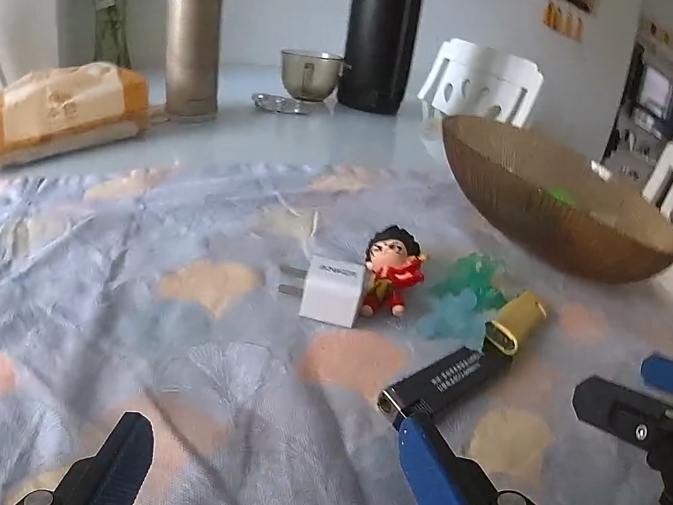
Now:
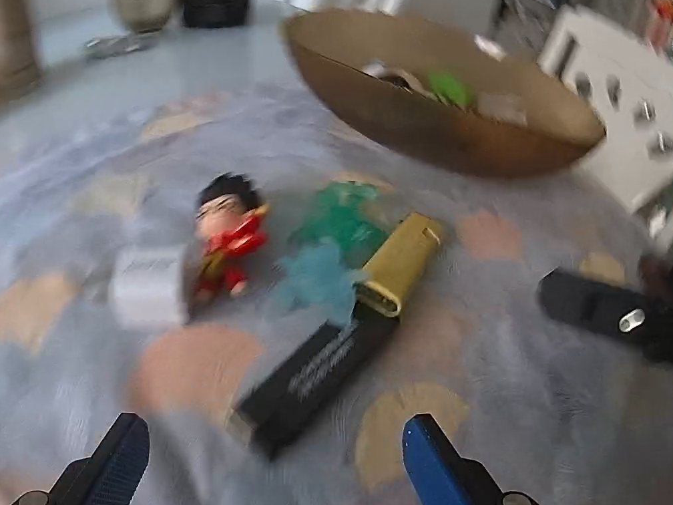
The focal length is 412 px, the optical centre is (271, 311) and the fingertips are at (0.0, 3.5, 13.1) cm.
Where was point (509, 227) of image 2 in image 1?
[598, 321]
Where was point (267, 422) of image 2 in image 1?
[413, 402]
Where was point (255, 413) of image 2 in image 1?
[403, 396]
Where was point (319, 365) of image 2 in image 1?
[453, 374]
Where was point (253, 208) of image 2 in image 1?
[415, 255]
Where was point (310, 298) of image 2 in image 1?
[449, 330]
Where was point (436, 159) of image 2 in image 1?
[547, 256]
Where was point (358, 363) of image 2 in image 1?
[479, 382]
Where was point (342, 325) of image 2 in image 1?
[474, 350]
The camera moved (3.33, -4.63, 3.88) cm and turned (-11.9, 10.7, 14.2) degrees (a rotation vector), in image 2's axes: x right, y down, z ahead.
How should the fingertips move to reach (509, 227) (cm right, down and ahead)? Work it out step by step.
Match in image 1: (598, 321)
Lens distortion: too large to triangulate
Estimated depth ≈ 22.9 cm
Right of the camera ≈ 15.3 cm
Down from the camera ≈ -5.4 cm
From the fingertips = (right, down, depth) − fingertips = (15.3, -5.4, 22.9) − (0.0, 3.5, 13.1) = (15.3, -8.9, 9.8) cm
Between the fingers? no
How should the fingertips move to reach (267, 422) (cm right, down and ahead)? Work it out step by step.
Match in image 1: (413, 402)
Lens distortion: small
Without the rotation = (413, 402) rotated by (11.9, -10.7, -14.2) degrees = (337, 288)
Disparity in y = 288 − 422 = -134 px
Pixels from centre = 288 − 311 = -23 px
Depth = (focal length × move down − pixels from centre × move ahead) / disparity = (412 × (-4.63) − (-23) × 3.88) / (-134) = (-1907.56 − (-89.24)) / (-134) = -1818.32 / (-134) = 13.6 cm
Right of the camera = (x − centre x) × depth / focal length = (267 − 271) × 13.6 / 412 = -0.1 cm
Down from the camera = (y − centre y) × depth / focal length = (422 − 311) × 13.6 / 412 = 3.7 cm
From the fingertips = (right, down, depth) − fingertips = (-0.1, 3.7, 13.6) − (0.0, 3.5, 13.1) = (-0.1, 0.2, 0.5) cm
Between the fingers? yes
